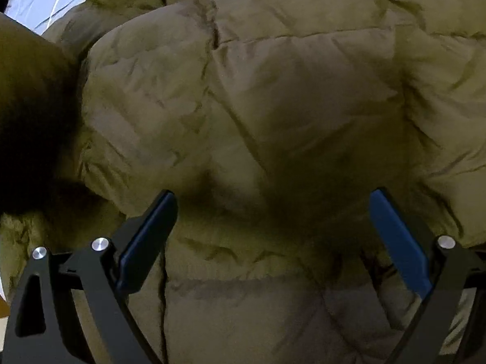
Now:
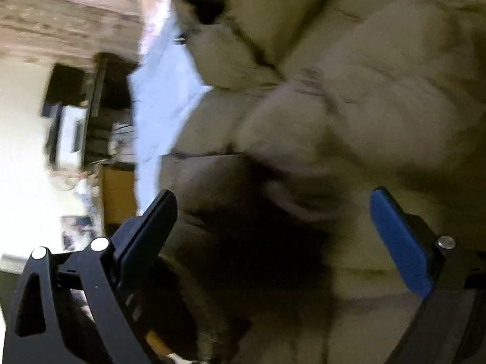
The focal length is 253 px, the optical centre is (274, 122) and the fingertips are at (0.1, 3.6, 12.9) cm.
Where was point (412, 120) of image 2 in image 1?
[305, 76]
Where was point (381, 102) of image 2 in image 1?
[276, 51]
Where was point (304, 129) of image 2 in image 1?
[176, 54]
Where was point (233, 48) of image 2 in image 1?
out of view
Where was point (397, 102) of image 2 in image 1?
[294, 56]
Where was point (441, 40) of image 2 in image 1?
[365, 17]
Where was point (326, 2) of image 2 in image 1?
out of view
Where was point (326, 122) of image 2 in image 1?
[203, 54]
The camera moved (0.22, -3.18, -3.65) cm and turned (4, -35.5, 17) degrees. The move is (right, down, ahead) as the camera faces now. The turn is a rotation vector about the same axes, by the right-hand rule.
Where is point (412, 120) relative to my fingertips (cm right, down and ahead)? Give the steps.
In image 1: (305, 76)
Lens distortion: too large to triangulate
Estimated depth: about 14.6 cm
Right of the camera: about 8.9 cm
Down from the camera: about -0.1 cm
From the fingertips = (right, down, depth) - fingertips = (8.9, -0.1, 14.6) - (0.1, 3.6, 12.9) = (8.8, -3.7, 1.7) cm
Between the fingers? no
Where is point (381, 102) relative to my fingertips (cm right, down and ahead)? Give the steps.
In image 1: (276, 51)
Lens distortion: small
Corrected for the turn = (276, 51) rotated by (-4, 35.5, -17) degrees = (427, 35)
Parallax in y = 35 - 102 = -67 px
Pixels from centre = 35 - 122 = -87 px
Depth = (focal length * move down - pixels from centre * move ahead) / parallax = (253 * (-3.18) - (-87) * (-3.65)) / (-67) = (-804.54 - 317.55) / (-67) = -1122.09 / (-67) = 16.7 cm
Right of the camera: about 7.6 cm
Down from the camera: about -1.4 cm
From the fingertips = (right, down, depth) - fingertips = (7.6, -1.4, 16.7) - (0.1, 3.6, 12.9) = (7.5, -5.0, 3.8) cm
Between the fingers? no
